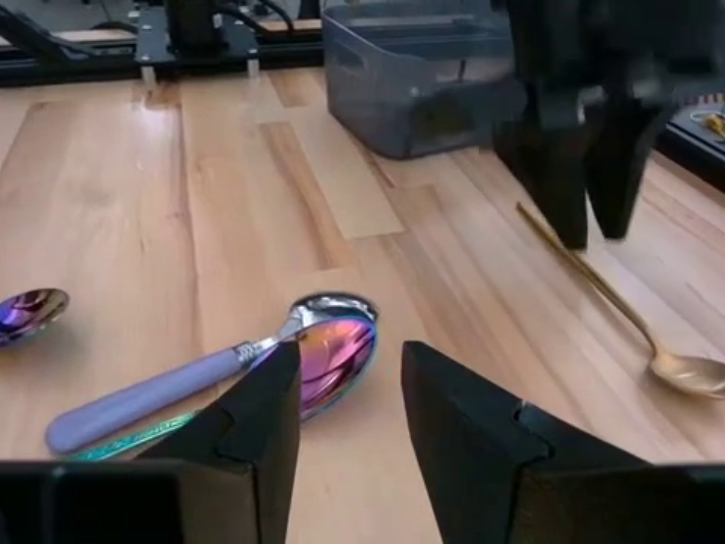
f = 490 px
- the surface at x=327, y=393 z distance from camera: 20.4cm.
- estimated depth of the surface at x=393, y=198: 35.0cm.
- lens-to-surface at x=175, y=245 distance: 29.2cm.
- depth to the surface at x=565, y=410: 23.2cm.
